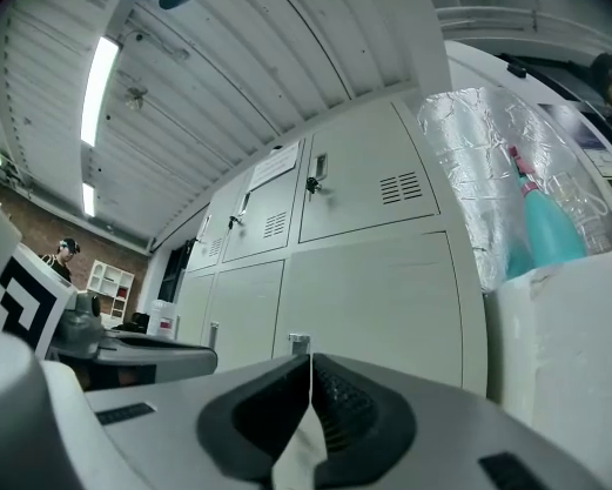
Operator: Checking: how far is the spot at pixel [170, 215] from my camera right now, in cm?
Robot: Roughly 291.2 centimeters.
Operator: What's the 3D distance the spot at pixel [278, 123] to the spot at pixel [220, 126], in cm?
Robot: That's roughly 58.8 centimeters.
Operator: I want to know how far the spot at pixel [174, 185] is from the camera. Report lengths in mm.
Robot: 2200 millimeters or so.
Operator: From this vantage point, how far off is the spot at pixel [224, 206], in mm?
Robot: The spot at pixel [224, 206] sits about 692 millimeters away.
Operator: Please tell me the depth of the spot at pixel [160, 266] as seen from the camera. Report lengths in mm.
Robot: The depth is 3351 millimeters.
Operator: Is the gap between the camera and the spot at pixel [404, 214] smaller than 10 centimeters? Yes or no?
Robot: no
